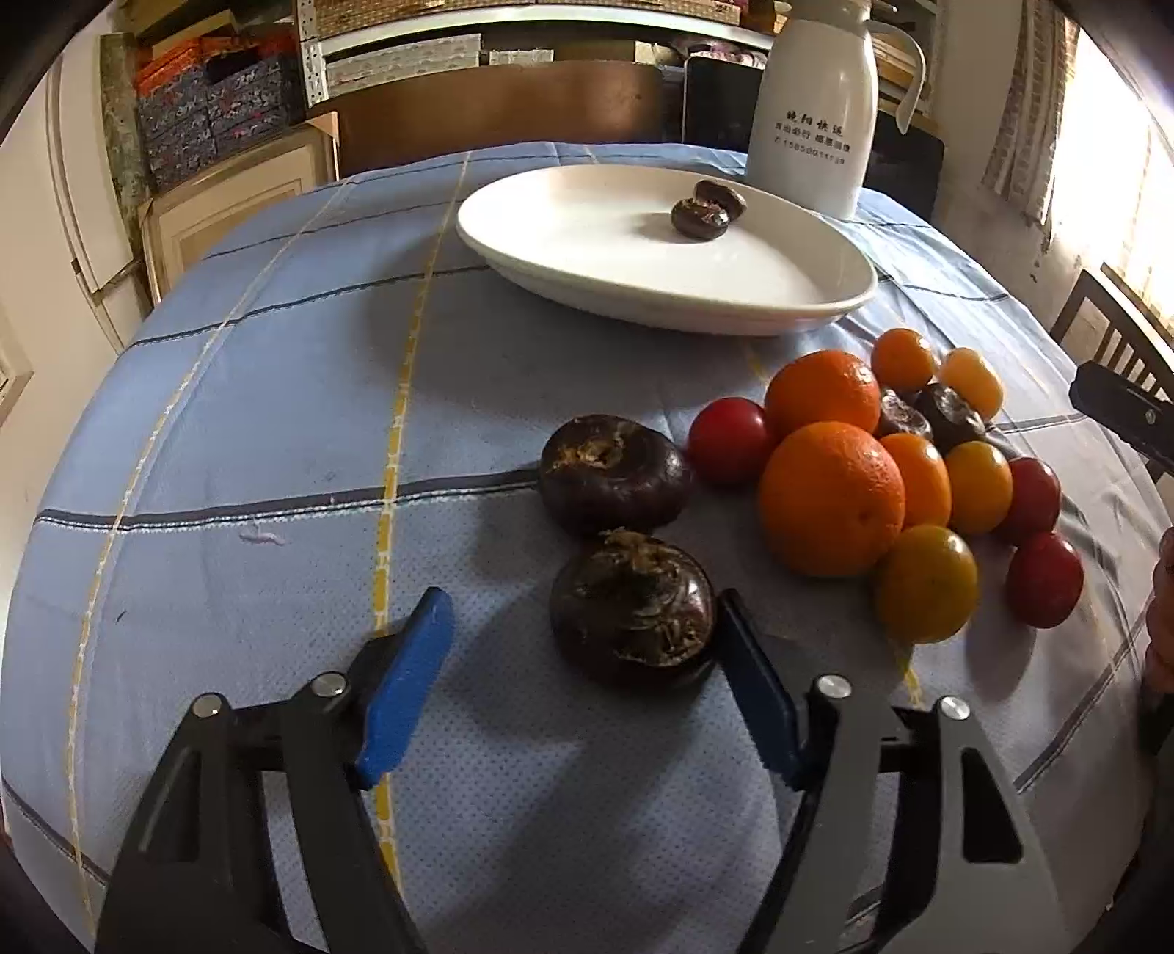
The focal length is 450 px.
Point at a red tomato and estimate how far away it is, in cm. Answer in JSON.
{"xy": [731, 442], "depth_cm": 13.8}
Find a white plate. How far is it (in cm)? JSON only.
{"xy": [585, 236], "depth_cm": 26.3}
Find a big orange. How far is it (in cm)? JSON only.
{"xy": [829, 492], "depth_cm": 10.6}
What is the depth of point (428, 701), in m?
0.105
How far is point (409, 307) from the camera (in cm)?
22.3
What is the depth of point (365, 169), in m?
0.826
